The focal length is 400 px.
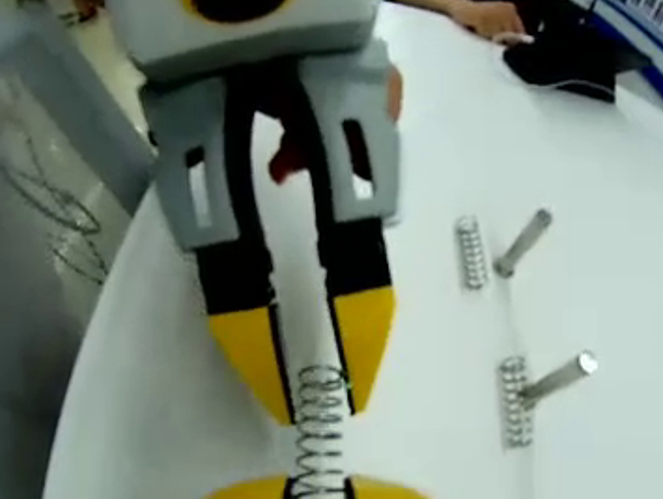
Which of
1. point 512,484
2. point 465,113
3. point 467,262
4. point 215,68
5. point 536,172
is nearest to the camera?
point 215,68

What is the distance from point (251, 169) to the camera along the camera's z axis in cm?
13.7

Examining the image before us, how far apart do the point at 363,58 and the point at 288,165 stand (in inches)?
2.28

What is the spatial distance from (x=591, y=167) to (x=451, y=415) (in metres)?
0.335

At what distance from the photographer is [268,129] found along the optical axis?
307mm

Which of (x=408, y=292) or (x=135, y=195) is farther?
(x=135, y=195)

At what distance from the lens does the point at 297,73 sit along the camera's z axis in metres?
0.119

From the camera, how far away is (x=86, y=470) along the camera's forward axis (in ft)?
0.482

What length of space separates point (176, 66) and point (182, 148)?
0.090ft

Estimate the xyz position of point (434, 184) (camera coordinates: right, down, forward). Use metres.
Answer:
(0.079, -0.051, 0.295)

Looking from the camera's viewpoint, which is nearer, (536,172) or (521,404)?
(521,404)

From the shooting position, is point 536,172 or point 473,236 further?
point 536,172

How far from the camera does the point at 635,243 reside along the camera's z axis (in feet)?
0.991

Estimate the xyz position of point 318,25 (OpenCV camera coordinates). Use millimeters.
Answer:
(-3, -62, 96)

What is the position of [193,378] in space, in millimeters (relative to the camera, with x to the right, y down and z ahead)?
(-71, 65, 186)

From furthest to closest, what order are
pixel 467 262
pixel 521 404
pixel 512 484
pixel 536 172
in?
pixel 536 172 → pixel 467 262 → pixel 521 404 → pixel 512 484

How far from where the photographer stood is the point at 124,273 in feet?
0.709

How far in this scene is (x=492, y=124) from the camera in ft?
1.200

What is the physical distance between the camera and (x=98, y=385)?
0.572 feet

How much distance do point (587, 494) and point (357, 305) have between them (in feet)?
0.653

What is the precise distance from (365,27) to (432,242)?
0.177 m

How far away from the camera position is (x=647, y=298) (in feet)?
0.865

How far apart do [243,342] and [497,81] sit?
466mm
